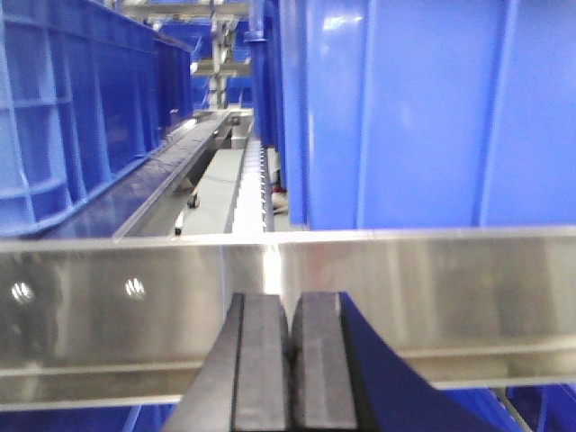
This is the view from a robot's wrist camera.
The spot at x=148, y=212 nearer to the lens than the spot at x=130, y=32? -> Yes.
Can you estimate how far the spot at x=553, y=88 is from the spot at x=517, y=97? Report lengths in cm. -> Just about 2.0 centimeters.
Give the depth of the spot at x=485, y=58 relative to the camera. Report lengths in cm. -> Around 23.0 centimeters.
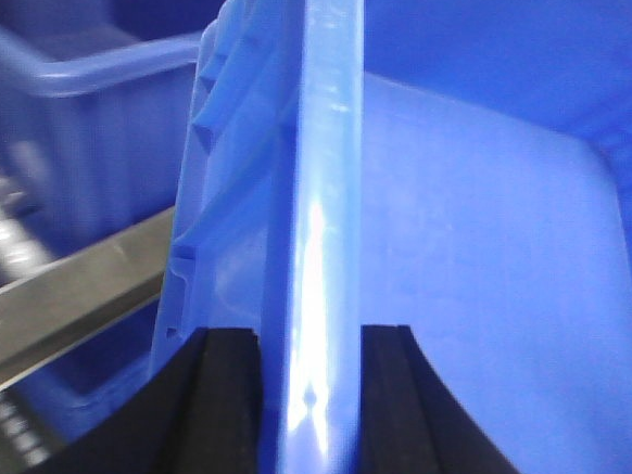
The spot at x=350, y=241 nearer to the lens than the spot at x=222, y=311? -> Yes.
Can you estimate how far the spot at x=489, y=4 is from the spot at x=279, y=334? Report lengths in cm. -> Just about 24.3 centimeters.
Give the depth of the spot at x=121, y=128 relative to the camera. Report lengths in cm. -> Around 38.9 centimeters.
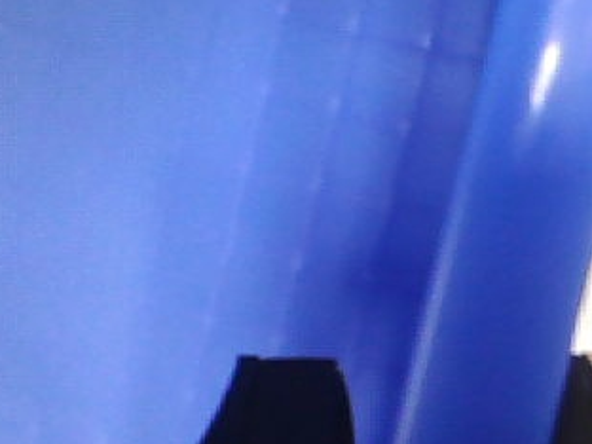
The spot at x=285, y=319 nearer to the lens than the spot at x=511, y=126? -> No.
Can you estimate how far the spot at x=511, y=126 is from the spot at x=568, y=331? Report lengths in cm. -> Just about 2.1 centimeters.
Give the depth of the spot at x=568, y=331 relative to the camera. Report lengths in cm. -> Around 9.0 centimeters.
